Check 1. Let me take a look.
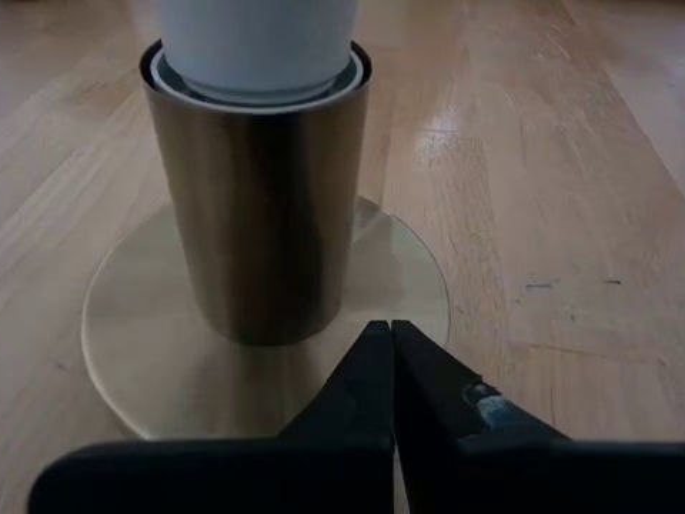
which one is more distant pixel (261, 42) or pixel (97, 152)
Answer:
pixel (97, 152)
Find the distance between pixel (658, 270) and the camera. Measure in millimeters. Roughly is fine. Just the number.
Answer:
205
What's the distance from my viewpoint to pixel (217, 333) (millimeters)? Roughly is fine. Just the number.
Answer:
151
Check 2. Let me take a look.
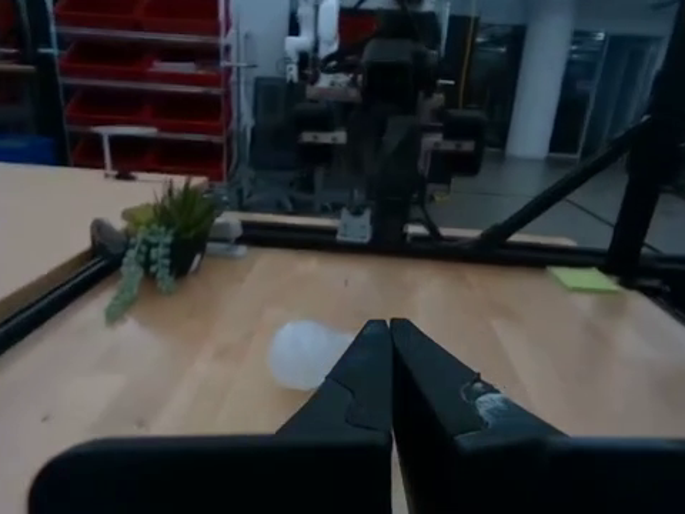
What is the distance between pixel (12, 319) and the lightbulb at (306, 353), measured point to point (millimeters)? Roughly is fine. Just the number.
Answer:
276
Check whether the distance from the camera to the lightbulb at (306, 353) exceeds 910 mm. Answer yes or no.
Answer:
no
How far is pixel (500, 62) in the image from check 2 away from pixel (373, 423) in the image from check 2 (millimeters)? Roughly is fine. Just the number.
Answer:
5444
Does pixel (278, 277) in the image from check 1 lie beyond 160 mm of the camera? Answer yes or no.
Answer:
no
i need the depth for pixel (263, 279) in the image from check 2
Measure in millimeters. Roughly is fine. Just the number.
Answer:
588
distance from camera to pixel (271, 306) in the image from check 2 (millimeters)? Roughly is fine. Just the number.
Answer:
522
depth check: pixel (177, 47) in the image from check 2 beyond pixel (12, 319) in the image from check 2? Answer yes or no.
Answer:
yes
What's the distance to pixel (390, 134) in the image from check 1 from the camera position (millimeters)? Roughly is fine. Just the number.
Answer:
270
